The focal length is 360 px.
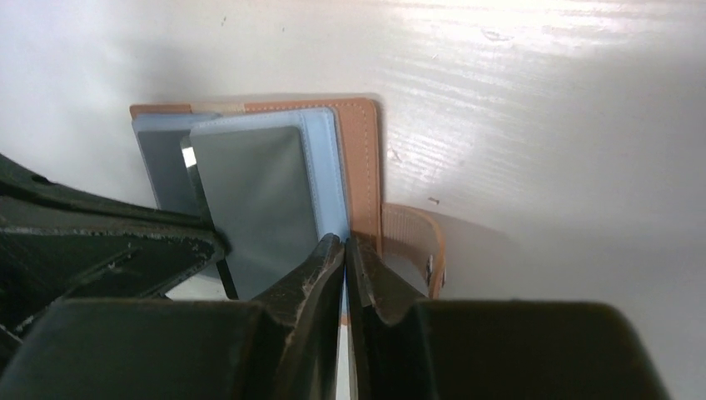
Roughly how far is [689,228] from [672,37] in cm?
4.9

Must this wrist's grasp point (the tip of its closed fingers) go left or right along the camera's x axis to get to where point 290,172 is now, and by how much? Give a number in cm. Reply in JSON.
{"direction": "left", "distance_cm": 2.3}

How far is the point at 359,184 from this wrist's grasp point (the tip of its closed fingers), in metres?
0.026

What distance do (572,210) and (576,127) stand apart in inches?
0.98

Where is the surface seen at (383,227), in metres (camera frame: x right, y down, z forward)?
(0.013, 0.012, 0.143)

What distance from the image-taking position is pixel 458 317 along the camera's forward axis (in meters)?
0.033

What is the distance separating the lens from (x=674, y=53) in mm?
87

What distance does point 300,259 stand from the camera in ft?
0.538

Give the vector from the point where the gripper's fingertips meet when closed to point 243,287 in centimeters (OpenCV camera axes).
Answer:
(-5.2, 2.7, 3.4)

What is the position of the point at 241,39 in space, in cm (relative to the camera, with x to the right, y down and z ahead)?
(-4.9, -7.1, 16.0)

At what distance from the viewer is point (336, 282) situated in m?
0.117

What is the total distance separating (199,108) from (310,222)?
9.0cm

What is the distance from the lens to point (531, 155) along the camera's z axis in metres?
0.110

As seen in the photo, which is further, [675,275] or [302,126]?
[302,126]

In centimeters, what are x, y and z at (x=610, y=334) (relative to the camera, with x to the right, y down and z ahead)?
(2.3, 1.2, 3.1)

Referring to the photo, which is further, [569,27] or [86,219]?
[86,219]

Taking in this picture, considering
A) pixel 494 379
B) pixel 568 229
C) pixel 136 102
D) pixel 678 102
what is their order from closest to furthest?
pixel 494 379
pixel 678 102
pixel 568 229
pixel 136 102

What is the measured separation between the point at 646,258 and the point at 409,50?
95 millimetres

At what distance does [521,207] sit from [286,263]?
103mm

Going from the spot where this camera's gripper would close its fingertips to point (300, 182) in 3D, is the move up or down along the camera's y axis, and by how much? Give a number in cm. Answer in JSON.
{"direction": "up", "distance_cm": 2.5}

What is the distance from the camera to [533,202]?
0.113m

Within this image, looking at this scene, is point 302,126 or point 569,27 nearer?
point 569,27

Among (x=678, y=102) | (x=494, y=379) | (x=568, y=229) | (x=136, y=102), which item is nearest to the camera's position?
(x=494, y=379)

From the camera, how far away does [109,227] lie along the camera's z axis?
0.145 m

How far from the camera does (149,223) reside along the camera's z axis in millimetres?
156

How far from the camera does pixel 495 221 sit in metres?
0.121

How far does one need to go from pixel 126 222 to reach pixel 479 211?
142mm
